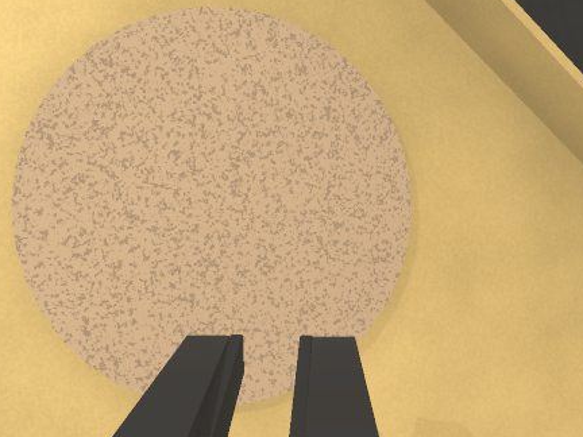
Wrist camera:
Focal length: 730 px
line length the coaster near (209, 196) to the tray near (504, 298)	8 centimeters.
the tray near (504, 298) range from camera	18 centimeters.
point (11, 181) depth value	15 centimeters.
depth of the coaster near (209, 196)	16 centimeters.
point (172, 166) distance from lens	16 centimeters.
